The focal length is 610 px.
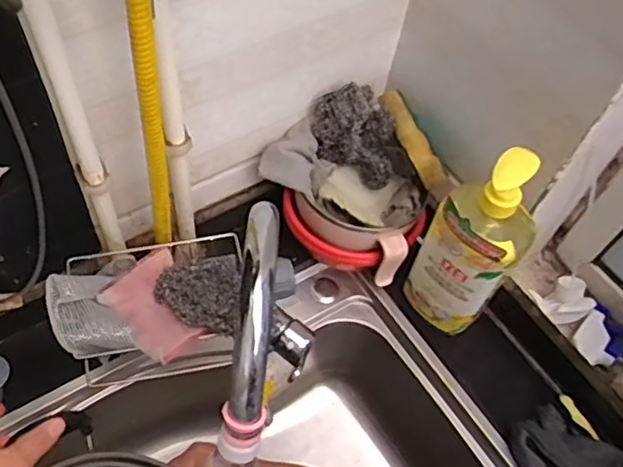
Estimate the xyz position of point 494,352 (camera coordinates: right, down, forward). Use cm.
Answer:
(23.0, 15.3, 79.7)

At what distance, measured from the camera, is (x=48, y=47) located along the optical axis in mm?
452

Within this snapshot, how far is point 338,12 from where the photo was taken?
25.95 inches

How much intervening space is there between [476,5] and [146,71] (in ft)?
1.165

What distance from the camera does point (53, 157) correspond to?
0.564 metres

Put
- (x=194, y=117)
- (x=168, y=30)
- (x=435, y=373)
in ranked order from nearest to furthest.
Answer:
(x=168, y=30), (x=194, y=117), (x=435, y=373)

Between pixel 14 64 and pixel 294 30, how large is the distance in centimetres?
28.8

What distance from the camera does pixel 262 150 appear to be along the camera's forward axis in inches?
29.59

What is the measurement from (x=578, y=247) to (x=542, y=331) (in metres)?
0.144

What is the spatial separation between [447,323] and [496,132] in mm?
229

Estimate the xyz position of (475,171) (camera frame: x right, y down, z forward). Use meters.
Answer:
(0.188, -0.070, 0.742)

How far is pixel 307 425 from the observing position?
87.0cm

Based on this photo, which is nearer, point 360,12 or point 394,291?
point 360,12

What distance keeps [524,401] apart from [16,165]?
64.5cm

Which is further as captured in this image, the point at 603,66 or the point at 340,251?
the point at 340,251

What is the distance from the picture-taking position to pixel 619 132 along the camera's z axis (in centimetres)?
67.9

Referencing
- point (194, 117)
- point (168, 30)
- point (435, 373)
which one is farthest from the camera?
point (435, 373)

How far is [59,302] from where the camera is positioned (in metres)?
0.546

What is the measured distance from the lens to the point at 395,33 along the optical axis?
2.437 feet

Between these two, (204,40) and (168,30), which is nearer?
(168,30)

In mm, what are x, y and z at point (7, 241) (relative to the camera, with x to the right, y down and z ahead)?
(-321, 8, 613)

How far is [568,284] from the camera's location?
30.64 inches

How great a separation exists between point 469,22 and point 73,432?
0.553 m
